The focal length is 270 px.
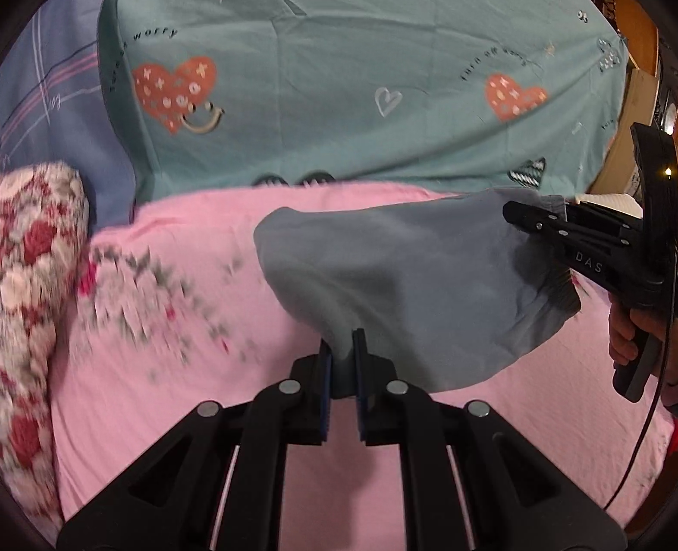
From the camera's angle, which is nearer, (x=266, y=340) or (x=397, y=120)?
(x=266, y=340)

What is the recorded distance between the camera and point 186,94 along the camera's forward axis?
0.278m

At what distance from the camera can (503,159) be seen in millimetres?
439

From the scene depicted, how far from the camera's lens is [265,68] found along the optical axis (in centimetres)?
27.9

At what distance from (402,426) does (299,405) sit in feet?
0.102

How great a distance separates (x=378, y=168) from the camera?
423mm

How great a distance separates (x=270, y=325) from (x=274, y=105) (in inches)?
12.29

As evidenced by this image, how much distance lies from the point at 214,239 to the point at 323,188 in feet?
0.627

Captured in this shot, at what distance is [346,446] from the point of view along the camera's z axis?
21.1 cm

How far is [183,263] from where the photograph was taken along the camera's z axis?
1.063 ft

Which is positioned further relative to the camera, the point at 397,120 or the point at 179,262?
the point at 397,120

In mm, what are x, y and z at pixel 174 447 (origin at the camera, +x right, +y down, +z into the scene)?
(-44, 46, 49)

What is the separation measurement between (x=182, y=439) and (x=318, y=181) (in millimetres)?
416

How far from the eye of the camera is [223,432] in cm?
6.1

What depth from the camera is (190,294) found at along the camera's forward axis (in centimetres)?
29.8

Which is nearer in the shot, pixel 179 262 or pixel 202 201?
pixel 179 262

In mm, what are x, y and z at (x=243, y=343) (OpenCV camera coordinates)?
(-103, 74, 270)

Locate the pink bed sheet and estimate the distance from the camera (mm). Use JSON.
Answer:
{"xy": [177, 383], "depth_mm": 228}
